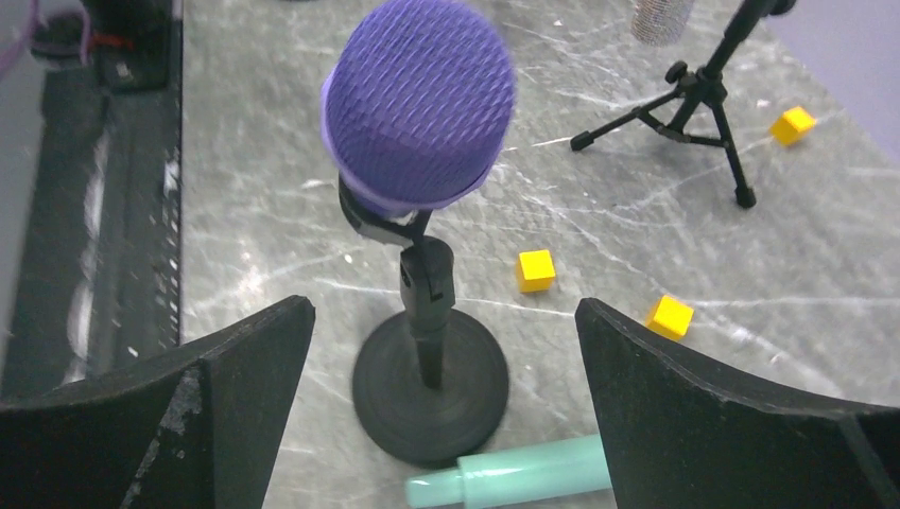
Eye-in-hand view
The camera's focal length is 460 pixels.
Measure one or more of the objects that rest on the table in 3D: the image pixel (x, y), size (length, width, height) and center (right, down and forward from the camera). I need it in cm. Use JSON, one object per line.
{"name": "yellow cube", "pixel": [535, 270], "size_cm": [2.8, 2.6, 2.5], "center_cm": [6.8, 1.6, 37.8]}

